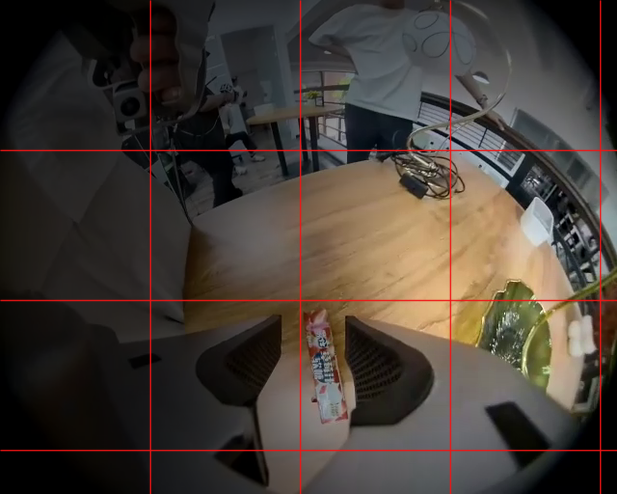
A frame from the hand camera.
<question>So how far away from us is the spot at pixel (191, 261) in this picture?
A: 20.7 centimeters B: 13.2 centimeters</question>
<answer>A</answer>
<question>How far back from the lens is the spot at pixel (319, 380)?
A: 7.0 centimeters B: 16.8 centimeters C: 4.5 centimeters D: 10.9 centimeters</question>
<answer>D</answer>
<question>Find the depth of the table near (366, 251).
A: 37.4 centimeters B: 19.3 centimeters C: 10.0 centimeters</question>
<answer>B</answer>
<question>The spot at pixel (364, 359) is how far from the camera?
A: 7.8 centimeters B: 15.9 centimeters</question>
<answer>A</answer>
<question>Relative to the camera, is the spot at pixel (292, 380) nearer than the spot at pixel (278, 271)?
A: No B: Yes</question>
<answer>B</answer>
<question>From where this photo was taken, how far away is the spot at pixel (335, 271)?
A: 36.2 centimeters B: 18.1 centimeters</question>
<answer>B</answer>
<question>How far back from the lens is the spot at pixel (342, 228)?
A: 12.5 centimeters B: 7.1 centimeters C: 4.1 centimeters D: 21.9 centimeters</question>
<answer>D</answer>
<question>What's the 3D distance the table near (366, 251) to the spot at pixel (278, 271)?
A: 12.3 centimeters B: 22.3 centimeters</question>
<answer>A</answer>
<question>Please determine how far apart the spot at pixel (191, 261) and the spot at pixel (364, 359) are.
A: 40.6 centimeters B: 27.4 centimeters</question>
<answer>B</answer>
